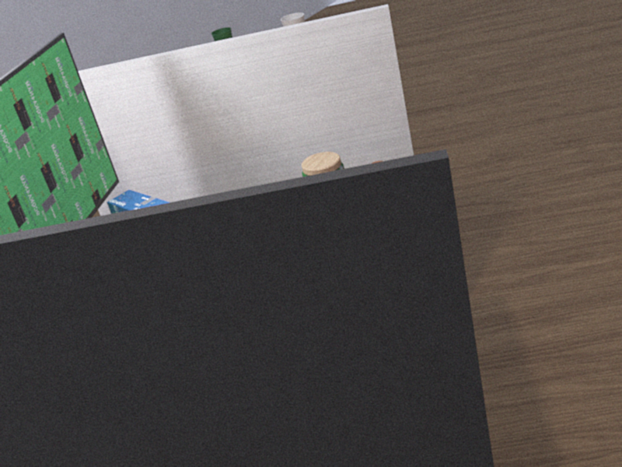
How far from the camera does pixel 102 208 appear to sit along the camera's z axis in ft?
6.922

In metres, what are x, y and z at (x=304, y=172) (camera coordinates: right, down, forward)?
(-0.013, -0.120, 1.602)

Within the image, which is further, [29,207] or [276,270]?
[29,207]

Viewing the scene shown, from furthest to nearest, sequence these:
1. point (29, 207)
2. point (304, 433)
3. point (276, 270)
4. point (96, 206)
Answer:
point (96, 206), point (29, 207), point (304, 433), point (276, 270)

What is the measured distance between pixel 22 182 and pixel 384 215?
0.848 m

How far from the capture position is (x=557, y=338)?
2245mm

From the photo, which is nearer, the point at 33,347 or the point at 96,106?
the point at 33,347

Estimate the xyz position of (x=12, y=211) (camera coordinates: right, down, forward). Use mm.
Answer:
(-514, -38, 1403)

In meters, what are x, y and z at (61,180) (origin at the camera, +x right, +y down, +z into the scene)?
(-0.478, -0.101, 1.565)

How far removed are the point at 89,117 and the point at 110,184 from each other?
149 millimetres

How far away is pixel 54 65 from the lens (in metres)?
1.579

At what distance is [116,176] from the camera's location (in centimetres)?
178.0

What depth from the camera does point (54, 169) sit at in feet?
5.071

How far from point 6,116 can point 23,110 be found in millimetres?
55

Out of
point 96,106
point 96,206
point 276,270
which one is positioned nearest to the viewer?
point 276,270

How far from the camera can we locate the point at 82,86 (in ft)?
5.499

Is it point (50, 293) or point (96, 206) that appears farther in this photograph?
point (96, 206)

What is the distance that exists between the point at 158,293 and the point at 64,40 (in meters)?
0.928

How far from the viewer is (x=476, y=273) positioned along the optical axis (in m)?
2.593

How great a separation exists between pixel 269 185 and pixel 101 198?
0.963 m

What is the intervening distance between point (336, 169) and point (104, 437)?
30.23 inches

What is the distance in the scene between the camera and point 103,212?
2117 millimetres

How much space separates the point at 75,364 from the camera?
0.930 metres
